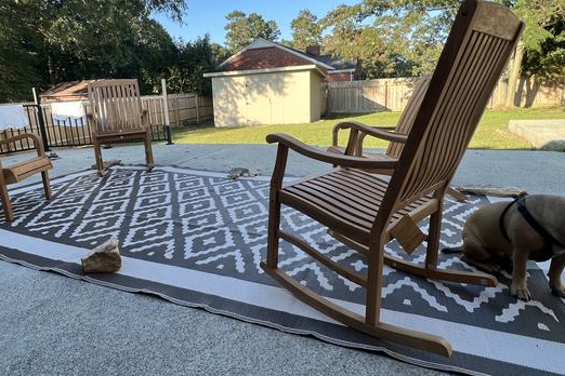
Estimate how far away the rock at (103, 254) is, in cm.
186.1
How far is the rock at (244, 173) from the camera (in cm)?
401.0
